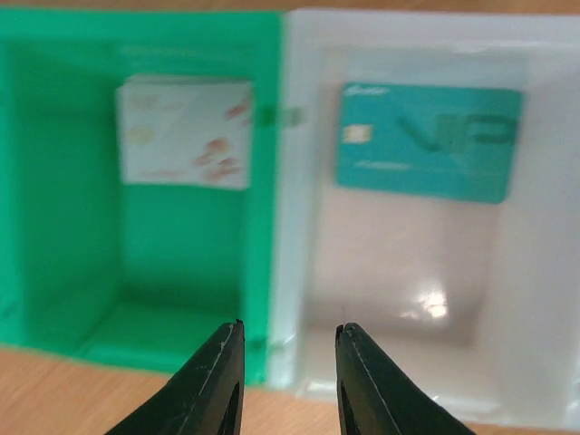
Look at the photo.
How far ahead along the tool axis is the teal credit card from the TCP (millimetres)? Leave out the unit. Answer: 108
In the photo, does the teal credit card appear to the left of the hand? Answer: No.
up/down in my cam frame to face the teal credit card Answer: up
